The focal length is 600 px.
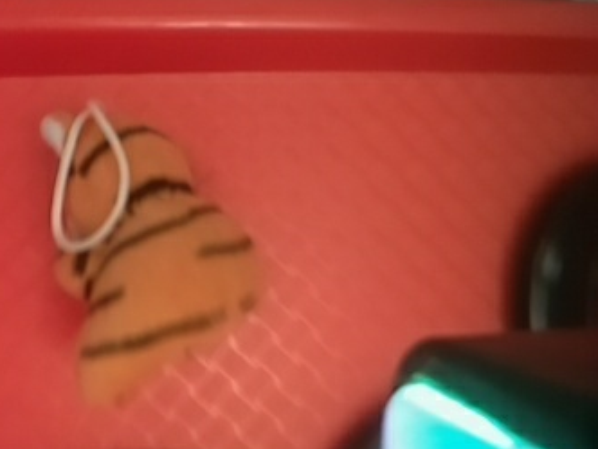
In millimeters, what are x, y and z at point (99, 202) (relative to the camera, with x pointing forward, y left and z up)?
(117, 40, 4)

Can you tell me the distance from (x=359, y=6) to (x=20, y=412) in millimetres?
135

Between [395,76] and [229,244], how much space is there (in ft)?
0.27

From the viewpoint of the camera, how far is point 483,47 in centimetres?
17.5

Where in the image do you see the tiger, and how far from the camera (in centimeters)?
(148,262), 11.1 centimeters

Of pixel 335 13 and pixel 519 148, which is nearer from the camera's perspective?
pixel 335 13

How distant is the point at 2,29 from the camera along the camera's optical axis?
0.13m

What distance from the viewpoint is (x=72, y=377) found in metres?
0.14

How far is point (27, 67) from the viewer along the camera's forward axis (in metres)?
0.14

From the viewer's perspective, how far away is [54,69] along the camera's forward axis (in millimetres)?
140

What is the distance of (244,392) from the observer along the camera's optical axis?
15.8cm

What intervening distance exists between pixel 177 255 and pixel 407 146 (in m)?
0.09

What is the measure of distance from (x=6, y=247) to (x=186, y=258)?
0.06 meters

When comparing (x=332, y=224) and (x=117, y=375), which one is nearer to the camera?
(x=117, y=375)

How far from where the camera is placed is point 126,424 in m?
0.15

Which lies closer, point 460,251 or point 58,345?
point 58,345

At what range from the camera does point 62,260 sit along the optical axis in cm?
11.8

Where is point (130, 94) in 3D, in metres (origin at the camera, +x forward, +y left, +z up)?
(0.149, 0.043, 0.034)
